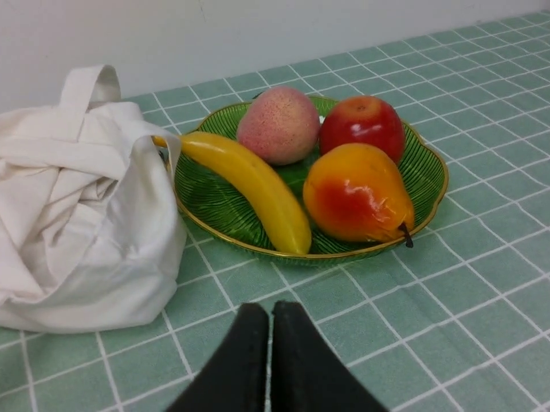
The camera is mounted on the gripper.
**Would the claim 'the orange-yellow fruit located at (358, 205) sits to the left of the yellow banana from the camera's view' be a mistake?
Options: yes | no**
yes

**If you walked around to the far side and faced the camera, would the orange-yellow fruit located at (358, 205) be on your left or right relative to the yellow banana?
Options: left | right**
left

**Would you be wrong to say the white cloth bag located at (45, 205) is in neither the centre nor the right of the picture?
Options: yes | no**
no

